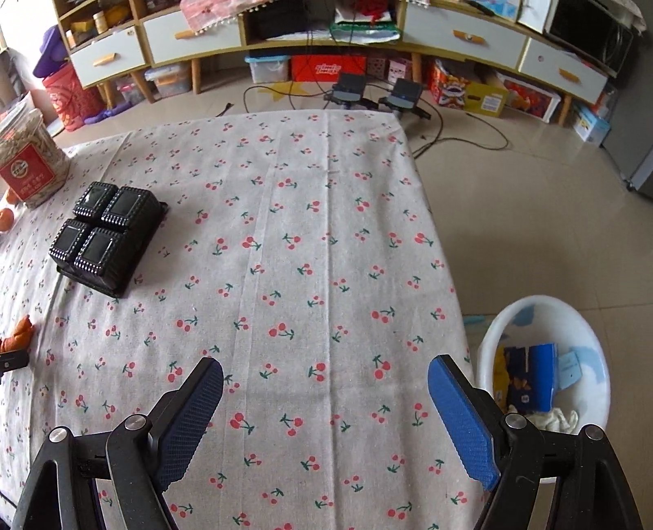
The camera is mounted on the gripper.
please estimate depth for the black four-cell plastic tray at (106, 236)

Roughly 22.2 centimetres from the viewpoint.

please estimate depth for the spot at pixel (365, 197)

Roughly 28.5 centimetres from the viewpoint.

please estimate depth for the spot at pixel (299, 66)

Roughly 93.8 centimetres from the viewpoint.

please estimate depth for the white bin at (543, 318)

Roughly 26.8 centimetres from the viewpoint.

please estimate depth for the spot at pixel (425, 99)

Roughly 97.1 centimetres from the viewpoint.

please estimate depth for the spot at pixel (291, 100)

Roughly 92.2 centimetres from the viewpoint.

